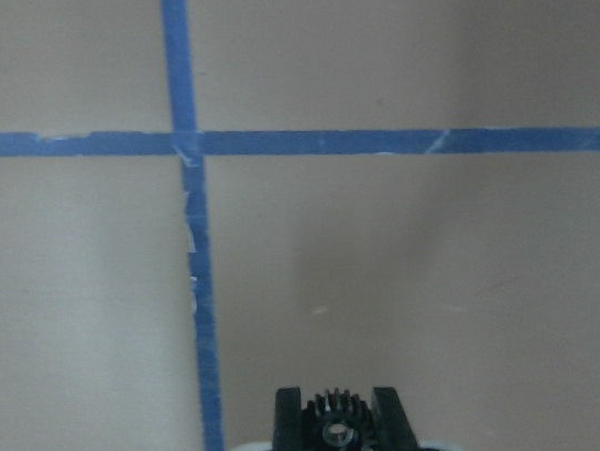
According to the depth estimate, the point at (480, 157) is eight inches from the camera.
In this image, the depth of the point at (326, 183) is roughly nine inches.
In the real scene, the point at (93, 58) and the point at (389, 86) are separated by five inches, point to point.
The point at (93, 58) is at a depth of eight inches.
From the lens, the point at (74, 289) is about nine inches away.
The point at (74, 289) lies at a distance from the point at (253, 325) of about three inches.
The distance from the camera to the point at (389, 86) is eight inches.
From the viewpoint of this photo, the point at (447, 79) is eight inches away.
